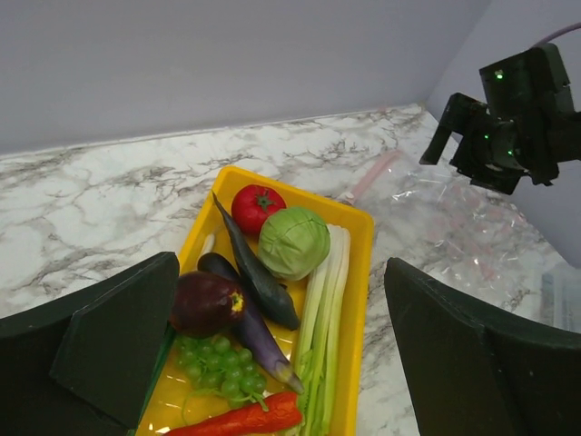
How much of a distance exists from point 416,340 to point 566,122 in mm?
361

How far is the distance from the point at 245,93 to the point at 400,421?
572mm

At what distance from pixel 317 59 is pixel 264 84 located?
0.11m

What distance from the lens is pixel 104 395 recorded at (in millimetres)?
93

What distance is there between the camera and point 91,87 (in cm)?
50.6

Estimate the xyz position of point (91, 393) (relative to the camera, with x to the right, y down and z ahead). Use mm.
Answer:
(-50, 42, 87)

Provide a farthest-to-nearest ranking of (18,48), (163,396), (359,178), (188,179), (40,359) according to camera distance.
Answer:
1. (359,178)
2. (188,179)
3. (18,48)
4. (163,396)
5. (40,359)

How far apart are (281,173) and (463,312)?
1.884 feet

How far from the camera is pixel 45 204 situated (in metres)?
0.49

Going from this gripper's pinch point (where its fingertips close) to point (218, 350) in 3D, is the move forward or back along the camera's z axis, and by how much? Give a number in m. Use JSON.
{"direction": "forward", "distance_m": 0.251}

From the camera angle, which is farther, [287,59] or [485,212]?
[485,212]

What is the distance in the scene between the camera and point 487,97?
39.6cm

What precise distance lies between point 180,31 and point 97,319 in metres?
0.52

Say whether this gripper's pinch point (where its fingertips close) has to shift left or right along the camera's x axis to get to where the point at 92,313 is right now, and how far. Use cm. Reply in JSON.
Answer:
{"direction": "left", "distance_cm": 4.3}

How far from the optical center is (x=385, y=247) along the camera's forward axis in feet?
2.01

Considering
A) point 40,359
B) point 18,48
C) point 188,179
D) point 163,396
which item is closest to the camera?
point 40,359

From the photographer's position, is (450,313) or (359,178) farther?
(359,178)

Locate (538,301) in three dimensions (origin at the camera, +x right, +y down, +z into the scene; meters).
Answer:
(0.444, 0.142, 0.635)

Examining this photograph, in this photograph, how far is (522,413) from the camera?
0.203ft

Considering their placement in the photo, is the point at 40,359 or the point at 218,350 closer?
the point at 40,359

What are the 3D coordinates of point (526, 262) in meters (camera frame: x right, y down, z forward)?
(0.455, 0.079, 0.685)

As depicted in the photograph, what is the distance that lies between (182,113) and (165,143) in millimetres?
59

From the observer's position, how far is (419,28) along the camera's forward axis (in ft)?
2.35

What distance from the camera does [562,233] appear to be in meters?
0.74

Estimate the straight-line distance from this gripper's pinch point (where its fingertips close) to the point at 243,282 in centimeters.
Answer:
31.7

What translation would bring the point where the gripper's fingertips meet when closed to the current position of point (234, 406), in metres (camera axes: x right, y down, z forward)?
(-0.055, 0.175, 0.223)

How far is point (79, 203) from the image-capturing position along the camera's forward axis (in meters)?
0.51
